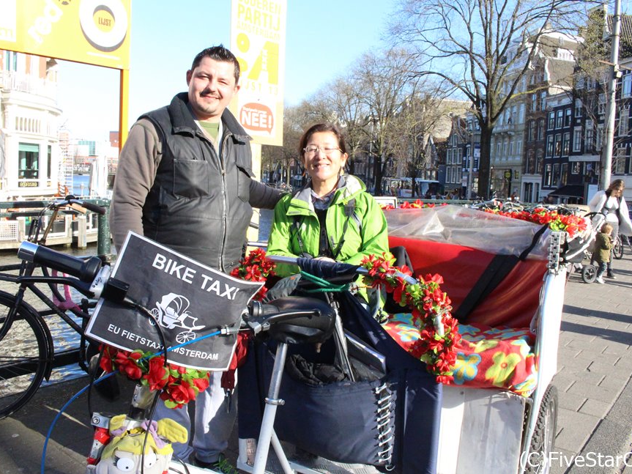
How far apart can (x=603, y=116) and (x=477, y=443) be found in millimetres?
46218

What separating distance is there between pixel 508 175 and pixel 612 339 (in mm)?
59831

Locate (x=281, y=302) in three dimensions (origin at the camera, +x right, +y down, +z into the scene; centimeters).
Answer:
(-11, 22, 193)

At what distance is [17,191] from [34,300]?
2690cm

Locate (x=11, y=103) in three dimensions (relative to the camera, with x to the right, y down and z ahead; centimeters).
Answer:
(-1573, -688, 2989)

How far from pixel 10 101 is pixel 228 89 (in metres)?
31.7

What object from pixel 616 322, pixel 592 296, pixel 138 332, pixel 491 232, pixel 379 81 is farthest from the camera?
pixel 379 81

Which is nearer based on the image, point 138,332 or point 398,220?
point 138,332

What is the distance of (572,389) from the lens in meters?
4.67

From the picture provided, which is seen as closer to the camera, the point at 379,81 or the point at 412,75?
the point at 412,75

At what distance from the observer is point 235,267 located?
2.91 meters

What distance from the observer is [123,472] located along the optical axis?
1.67m

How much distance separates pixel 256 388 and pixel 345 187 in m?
1.13

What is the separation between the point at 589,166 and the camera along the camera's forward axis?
48223 millimetres

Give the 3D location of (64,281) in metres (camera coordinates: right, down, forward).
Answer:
(-1.06, 0.19, 2.44)

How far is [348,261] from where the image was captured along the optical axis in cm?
273

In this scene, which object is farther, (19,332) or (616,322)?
(616,322)

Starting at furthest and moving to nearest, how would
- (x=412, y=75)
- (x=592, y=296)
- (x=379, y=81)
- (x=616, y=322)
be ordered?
(x=379, y=81), (x=412, y=75), (x=592, y=296), (x=616, y=322)

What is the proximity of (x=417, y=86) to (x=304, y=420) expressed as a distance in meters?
26.0

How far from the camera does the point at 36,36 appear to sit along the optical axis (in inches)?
162

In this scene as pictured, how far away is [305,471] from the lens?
243 cm

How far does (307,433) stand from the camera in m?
2.22

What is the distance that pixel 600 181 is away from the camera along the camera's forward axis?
1800 centimetres
